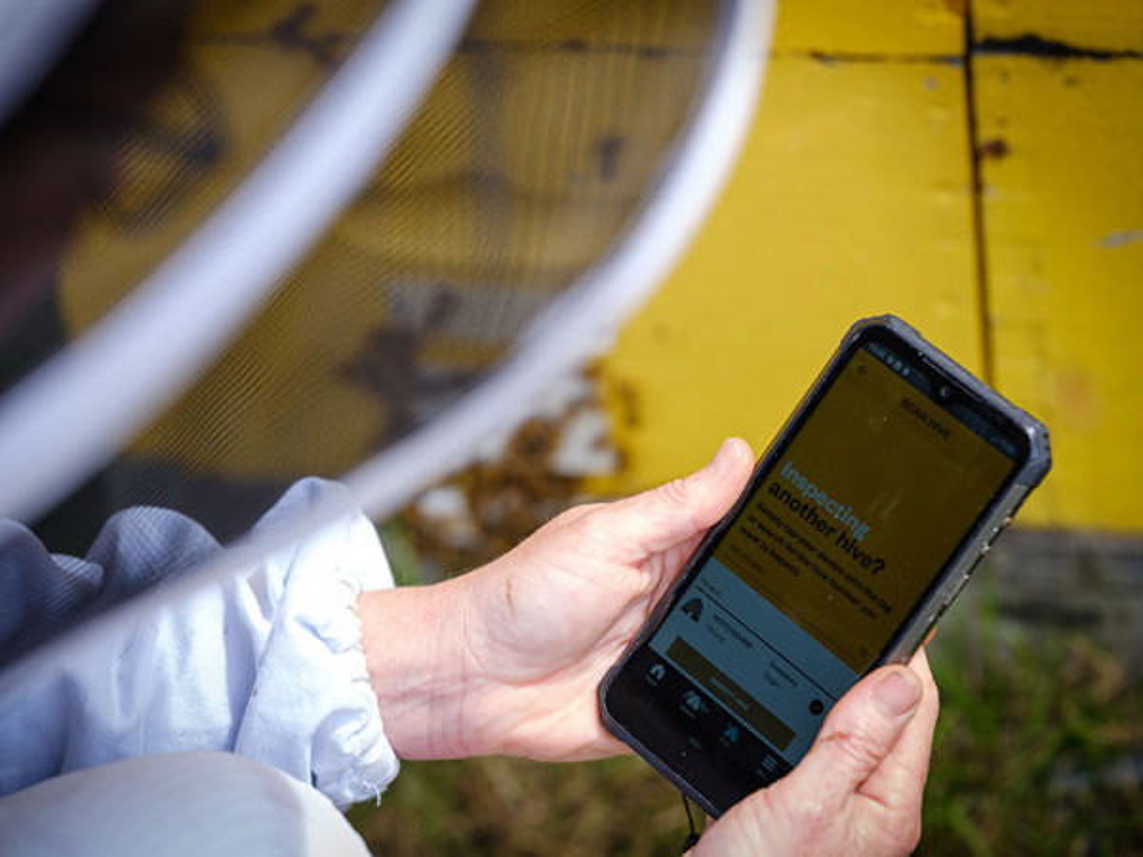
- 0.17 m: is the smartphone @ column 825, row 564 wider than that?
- No.
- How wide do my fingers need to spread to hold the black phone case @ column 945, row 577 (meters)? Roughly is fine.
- A grasp on the black phone case @ column 945, row 577 requires a jaw opening of about 0.08 m.
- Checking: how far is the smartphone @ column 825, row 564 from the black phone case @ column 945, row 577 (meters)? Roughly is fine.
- Going straight from the smartphone @ column 825, row 564 to the black phone case @ column 945, row 577 covers 0.04 m.
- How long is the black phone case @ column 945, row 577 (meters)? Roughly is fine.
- The length of the black phone case @ column 945, row 577 is about 0.17 m.
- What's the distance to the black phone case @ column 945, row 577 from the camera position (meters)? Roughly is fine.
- Relative to the camera, the black phone case @ column 945, row 577 sits at a depth of 0.52 m.
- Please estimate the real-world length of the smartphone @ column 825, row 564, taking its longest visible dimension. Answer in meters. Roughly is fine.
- In the real world, the longest dimension of the smartphone @ column 825, row 564 is about 0.17 m.
